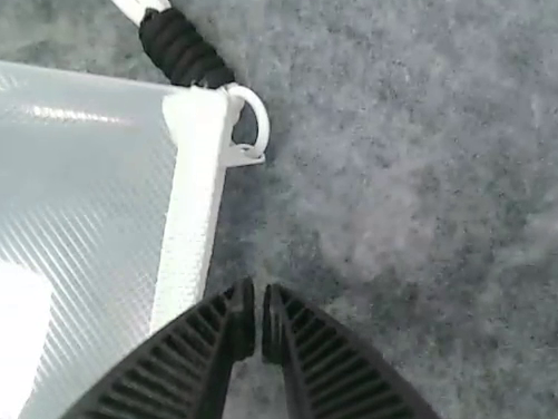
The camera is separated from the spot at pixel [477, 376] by 0.151 m.
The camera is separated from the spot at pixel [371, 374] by 0.096 m.
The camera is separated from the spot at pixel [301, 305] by 0.121 m.
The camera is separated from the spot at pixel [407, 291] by 0.157 m.
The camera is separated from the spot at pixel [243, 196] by 0.162 m.
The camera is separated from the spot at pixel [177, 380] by 0.099 m.
